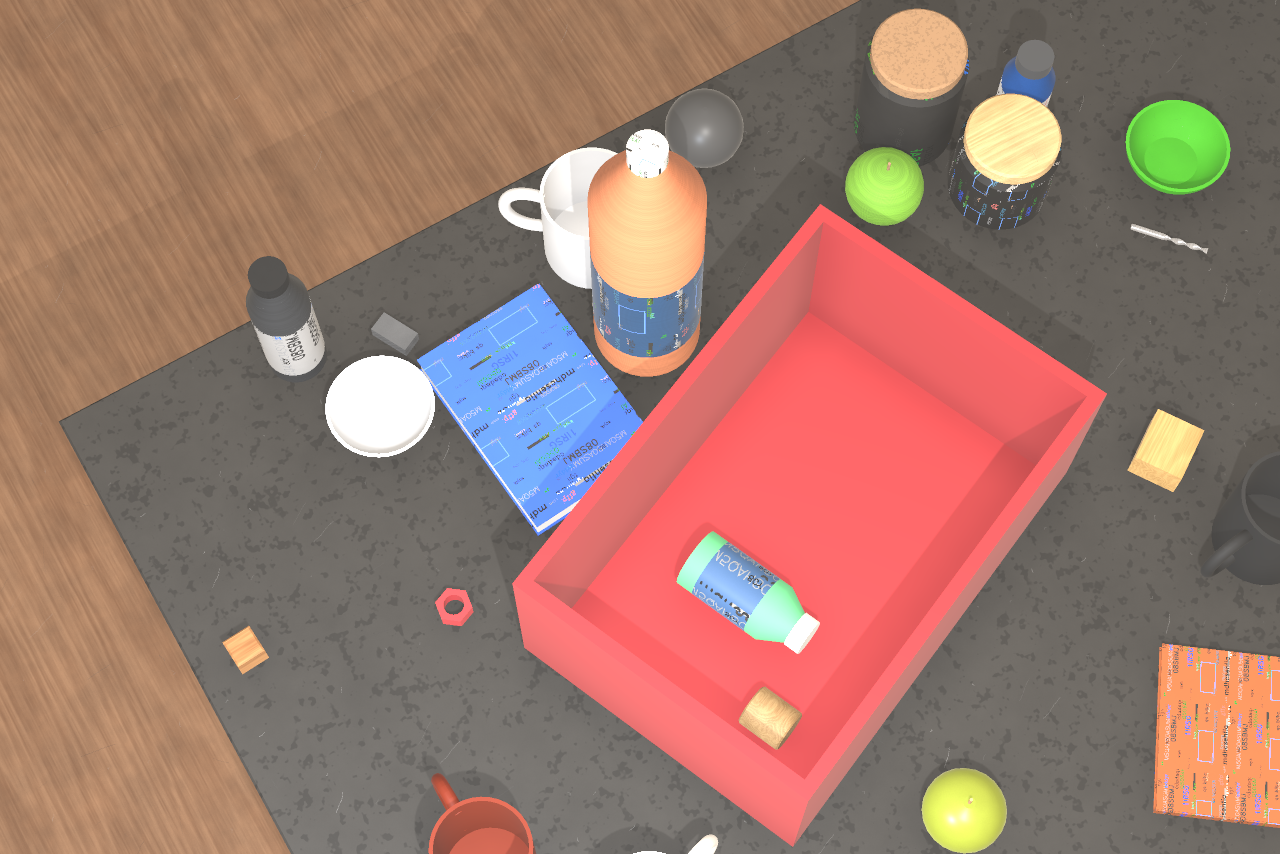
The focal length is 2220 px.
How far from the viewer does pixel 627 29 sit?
2827mm

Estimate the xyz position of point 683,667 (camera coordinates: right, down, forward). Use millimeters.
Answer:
(34, 188, 1736)

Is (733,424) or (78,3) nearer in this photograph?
(733,424)

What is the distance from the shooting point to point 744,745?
1.544m

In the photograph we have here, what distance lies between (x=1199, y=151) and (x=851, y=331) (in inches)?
13.83

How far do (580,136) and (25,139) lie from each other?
693 mm

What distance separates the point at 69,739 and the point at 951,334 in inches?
49.44

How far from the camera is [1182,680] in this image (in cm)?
172.4

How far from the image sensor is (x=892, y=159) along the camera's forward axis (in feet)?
6.020

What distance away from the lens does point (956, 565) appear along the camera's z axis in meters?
1.766

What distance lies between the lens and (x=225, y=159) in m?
2.760

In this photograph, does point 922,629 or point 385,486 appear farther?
point 385,486

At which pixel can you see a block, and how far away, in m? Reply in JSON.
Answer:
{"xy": [245, 649], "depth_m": 1.720}

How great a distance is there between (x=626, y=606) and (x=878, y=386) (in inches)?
11.00

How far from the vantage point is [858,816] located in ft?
5.566

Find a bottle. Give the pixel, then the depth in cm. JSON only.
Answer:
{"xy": [746, 593], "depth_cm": 170.7}

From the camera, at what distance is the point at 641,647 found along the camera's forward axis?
1742 mm

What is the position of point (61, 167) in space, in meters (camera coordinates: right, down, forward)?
(-0.719, -0.322, 2.756)
